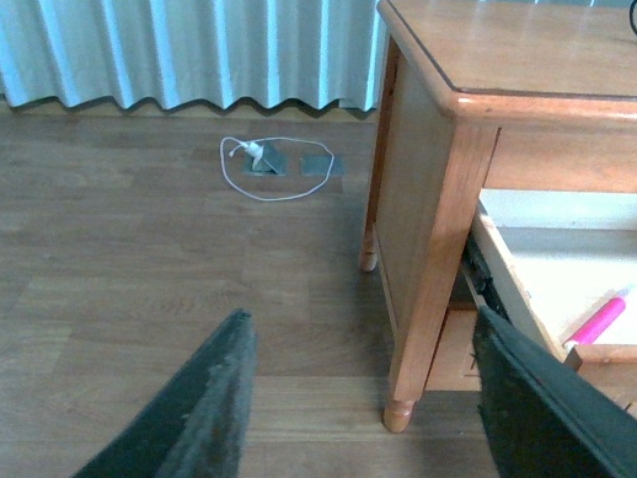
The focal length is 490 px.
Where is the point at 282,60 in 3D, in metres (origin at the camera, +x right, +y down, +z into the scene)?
(-0.112, -0.550, 1.500)

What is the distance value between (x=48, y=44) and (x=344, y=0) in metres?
0.872

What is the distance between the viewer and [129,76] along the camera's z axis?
149.5 centimetres

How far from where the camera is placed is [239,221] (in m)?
1.115

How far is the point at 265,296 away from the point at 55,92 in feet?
3.616

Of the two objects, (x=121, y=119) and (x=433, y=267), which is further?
(x=121, y=119)

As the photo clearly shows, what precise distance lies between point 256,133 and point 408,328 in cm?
107.0

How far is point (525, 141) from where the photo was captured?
41.5cm

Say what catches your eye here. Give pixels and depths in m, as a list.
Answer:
- pink marker (597,321): 0.458 m

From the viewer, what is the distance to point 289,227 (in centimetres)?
110.7

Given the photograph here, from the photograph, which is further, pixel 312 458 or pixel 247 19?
pixel 247 19

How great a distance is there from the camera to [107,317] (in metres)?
0.864

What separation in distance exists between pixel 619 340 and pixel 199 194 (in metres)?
0.961

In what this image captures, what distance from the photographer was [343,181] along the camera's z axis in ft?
4.231

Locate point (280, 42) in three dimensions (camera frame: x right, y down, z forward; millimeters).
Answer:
(-113, -590, 1457)

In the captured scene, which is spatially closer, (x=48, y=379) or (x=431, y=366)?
(x=431, y=366)

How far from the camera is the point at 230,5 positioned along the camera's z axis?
4.524ft

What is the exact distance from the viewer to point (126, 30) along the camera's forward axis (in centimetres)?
140.5
